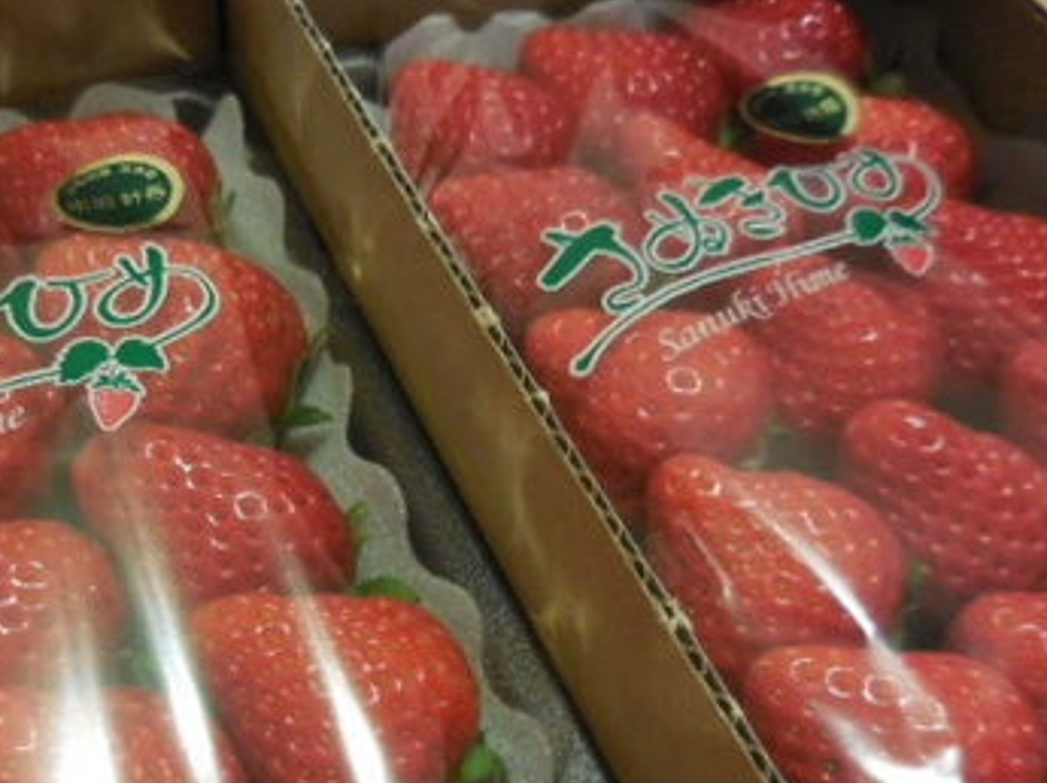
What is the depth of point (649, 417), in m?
0.17
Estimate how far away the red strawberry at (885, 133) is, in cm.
22.5
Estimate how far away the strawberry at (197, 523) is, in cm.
17.7
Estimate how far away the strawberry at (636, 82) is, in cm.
23.3
